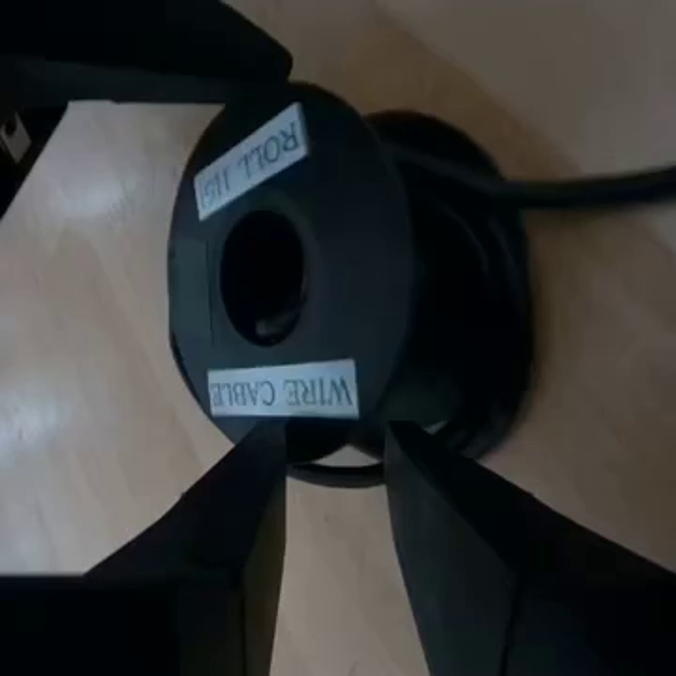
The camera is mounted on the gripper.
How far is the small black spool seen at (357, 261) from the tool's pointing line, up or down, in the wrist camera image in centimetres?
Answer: Up 3.4 centimeters.
